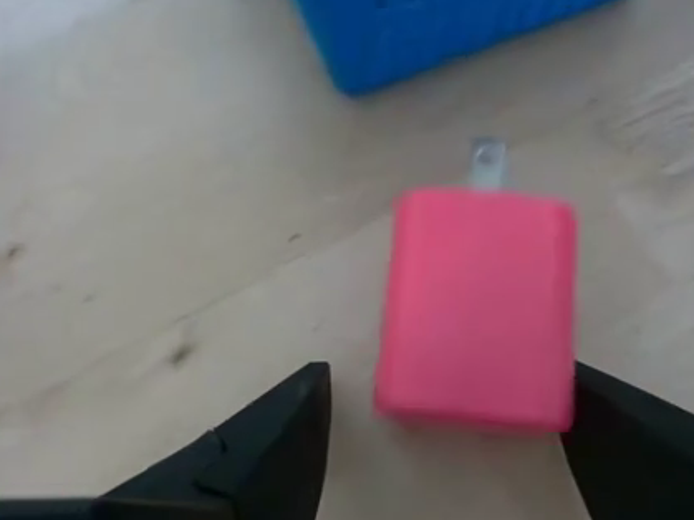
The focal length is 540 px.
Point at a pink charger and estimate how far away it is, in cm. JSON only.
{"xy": [476, 356], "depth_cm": 8.5}
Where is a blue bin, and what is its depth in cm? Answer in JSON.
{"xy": [391, 28], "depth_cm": 11.6}
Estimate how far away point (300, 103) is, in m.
0.135
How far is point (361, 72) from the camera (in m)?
0.125
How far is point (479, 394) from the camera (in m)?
0.083
